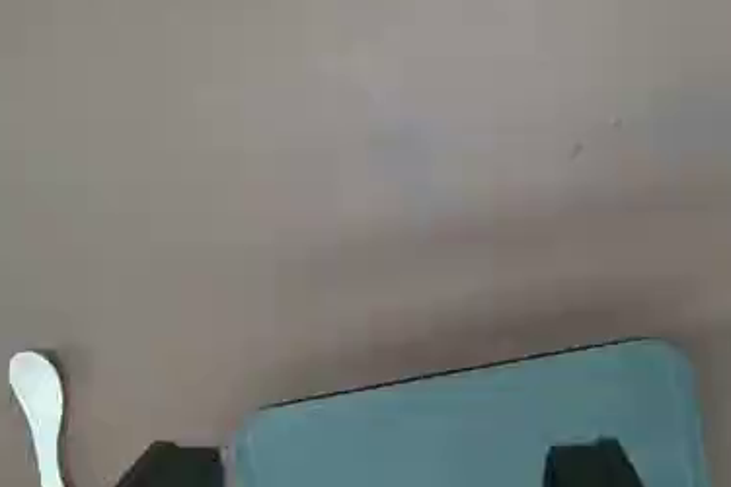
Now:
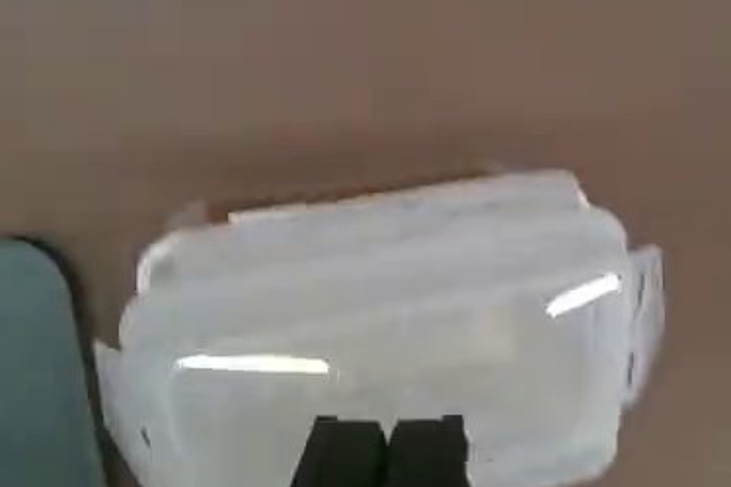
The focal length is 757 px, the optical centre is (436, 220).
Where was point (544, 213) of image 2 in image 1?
out of view
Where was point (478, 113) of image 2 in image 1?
out of view
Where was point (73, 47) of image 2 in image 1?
[684, 200]
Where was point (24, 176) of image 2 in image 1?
[651, 294]
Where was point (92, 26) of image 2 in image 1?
[696, 183]
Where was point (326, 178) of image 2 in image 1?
out of view
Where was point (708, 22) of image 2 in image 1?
out of view
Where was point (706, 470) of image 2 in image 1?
out of view
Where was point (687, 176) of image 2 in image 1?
out of view
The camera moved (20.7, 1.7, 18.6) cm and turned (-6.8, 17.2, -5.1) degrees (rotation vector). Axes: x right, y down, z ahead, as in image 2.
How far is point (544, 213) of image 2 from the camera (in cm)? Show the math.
Same point in image 1: out of view, so can't triangulate
Estimated depth ≈ 34.8 cm
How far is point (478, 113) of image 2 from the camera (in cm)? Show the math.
Same point in image 1: out of view, so can't triangulate
Estimated depth ≈ 46.5 cm
